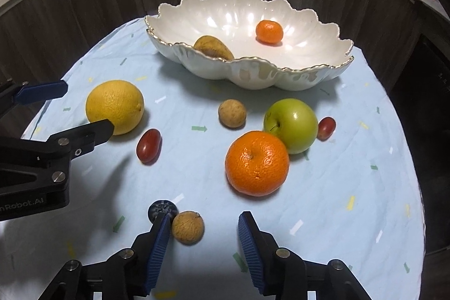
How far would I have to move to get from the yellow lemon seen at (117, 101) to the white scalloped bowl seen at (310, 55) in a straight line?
Estimated: 27.2 cm.
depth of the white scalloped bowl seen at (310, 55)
Around 22.2 cm.
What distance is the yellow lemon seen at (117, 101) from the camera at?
It's 14.5 cm away.
